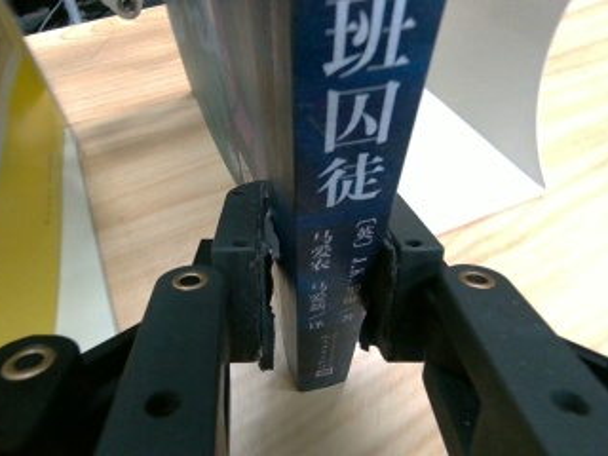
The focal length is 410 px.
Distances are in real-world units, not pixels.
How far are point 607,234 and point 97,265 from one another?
19.0 cm

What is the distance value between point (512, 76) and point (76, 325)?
184mm

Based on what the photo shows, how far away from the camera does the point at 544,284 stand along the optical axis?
0.15 metres

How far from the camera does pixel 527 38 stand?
0.508 ft

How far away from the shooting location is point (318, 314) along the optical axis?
86 mm

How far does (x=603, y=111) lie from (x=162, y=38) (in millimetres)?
248

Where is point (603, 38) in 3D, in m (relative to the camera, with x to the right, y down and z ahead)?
(0.180, -0.114, 0.256)

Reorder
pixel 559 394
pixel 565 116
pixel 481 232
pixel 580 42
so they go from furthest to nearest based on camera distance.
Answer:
1. pixel 580 42
2. pixel 565 116
3. pixel 481 232
4. pixel 559 394

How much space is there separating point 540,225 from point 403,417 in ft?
0.31

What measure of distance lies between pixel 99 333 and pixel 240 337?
0.07m

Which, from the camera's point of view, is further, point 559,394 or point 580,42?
point 580,42

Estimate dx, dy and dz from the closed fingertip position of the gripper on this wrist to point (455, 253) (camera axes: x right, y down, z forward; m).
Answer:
(0.051, 0.007, 0.041)

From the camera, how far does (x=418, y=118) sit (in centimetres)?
20.0

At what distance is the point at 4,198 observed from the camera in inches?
4.67

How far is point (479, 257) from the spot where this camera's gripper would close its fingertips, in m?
0.07

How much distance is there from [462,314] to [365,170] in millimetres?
28

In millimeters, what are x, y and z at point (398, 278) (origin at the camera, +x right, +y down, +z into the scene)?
(18, 9, 79)

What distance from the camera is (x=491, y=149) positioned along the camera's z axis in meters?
0.19

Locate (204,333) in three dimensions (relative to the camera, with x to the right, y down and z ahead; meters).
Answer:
(-0.015, 0.016, 0.060)

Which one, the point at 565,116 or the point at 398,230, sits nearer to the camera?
the point at 398,230

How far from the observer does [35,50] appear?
0.24m

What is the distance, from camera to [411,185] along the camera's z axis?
0.564 feet

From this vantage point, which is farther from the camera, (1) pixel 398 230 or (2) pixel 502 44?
(2) pixel 502 44

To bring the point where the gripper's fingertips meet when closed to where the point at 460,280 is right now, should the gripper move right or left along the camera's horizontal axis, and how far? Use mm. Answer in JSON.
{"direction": "right", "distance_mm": 24}

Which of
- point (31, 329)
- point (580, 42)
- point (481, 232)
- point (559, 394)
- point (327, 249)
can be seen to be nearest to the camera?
point (559, 394)

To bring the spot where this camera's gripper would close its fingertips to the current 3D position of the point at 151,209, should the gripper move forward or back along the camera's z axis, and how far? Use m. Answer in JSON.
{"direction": "forward", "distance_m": 0.052}

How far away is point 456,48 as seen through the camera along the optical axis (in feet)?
0.61
